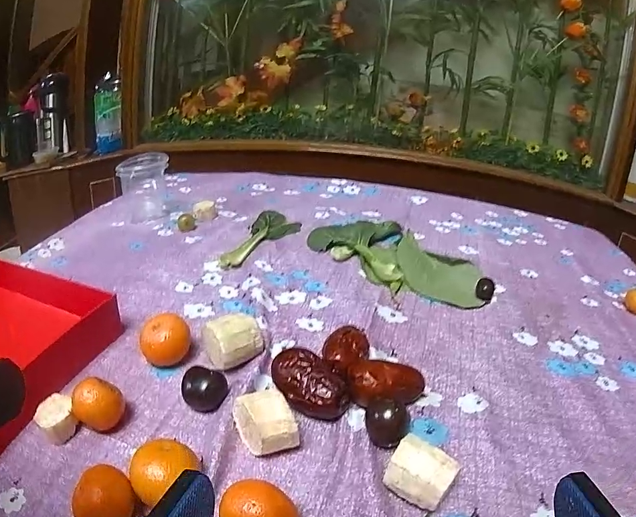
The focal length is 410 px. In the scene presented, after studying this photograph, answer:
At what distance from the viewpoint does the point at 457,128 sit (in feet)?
4.343

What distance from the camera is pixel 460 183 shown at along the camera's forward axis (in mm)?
1300

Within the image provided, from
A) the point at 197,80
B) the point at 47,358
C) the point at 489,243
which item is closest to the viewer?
the point at 47,358

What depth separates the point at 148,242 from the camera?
18.63 inches

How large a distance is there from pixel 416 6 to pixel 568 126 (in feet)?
2.215

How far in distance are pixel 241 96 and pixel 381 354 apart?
130.7cm

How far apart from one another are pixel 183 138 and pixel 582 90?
1438 mm

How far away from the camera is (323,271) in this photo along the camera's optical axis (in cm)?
40.3

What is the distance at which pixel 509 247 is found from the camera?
0.511 metres

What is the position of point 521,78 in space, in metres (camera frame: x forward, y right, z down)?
(1.229, 0.667, -0.676)

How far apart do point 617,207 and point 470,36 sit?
2.580 feet

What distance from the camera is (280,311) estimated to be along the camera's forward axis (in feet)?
1.086

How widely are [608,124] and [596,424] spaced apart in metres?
1.436

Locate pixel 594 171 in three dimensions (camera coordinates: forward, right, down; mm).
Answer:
(1223, 961, -372)

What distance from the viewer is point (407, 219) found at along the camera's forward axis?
57.0cm

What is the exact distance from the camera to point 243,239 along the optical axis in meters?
0.478

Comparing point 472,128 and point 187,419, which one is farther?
point 472,128

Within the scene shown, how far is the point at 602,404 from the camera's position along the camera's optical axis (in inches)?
9.05

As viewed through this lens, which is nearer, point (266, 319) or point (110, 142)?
point (266, 319)

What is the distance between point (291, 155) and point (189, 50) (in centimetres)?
60.8

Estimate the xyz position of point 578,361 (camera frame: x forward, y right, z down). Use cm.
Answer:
(27.8, 21.0, 7.5)

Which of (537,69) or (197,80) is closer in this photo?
(537,69)

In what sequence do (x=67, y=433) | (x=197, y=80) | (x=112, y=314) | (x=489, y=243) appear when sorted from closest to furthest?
(x=67, y=433), (x=112, y=314), (x=489, y=243), (x=197, y=80)
